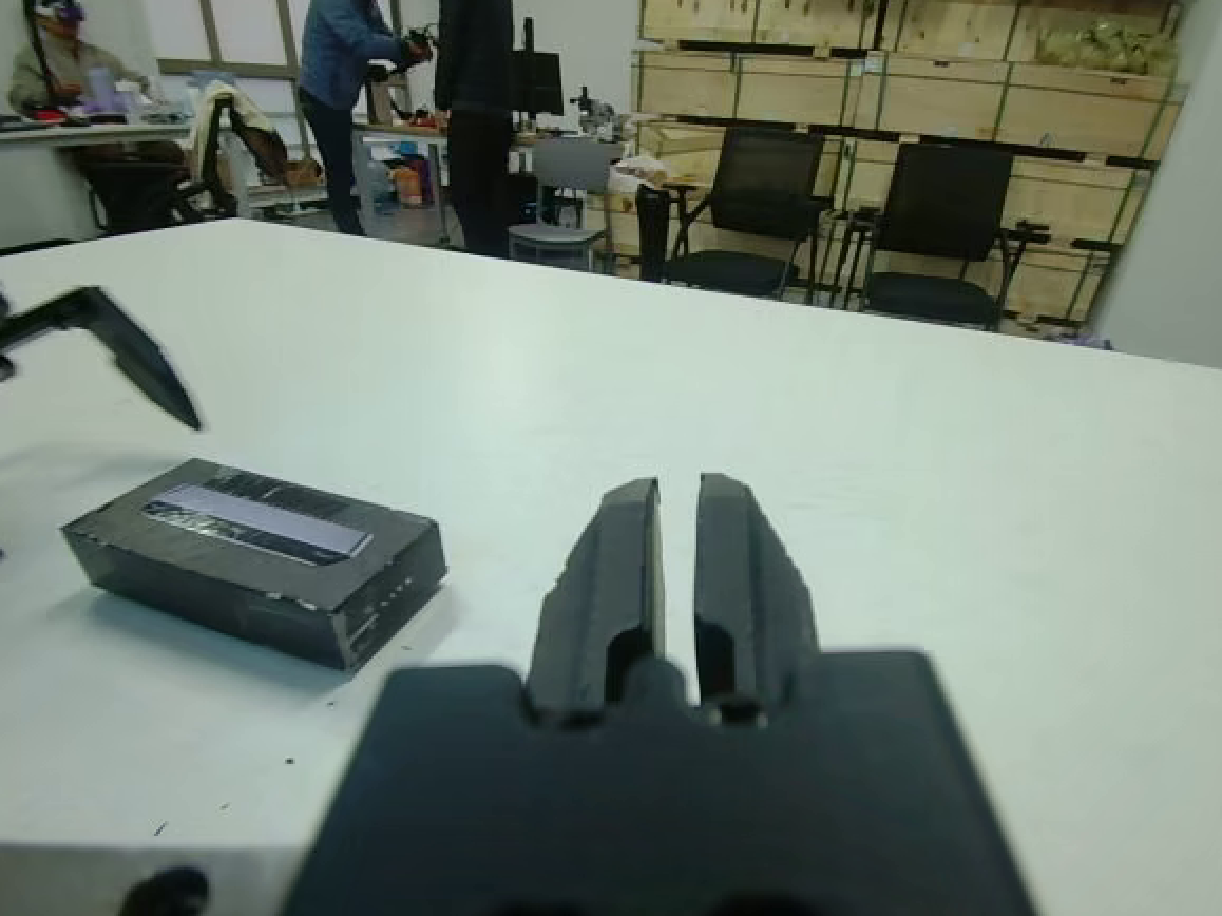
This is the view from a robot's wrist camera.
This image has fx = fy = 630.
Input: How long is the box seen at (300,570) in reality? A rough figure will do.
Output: 5 in.
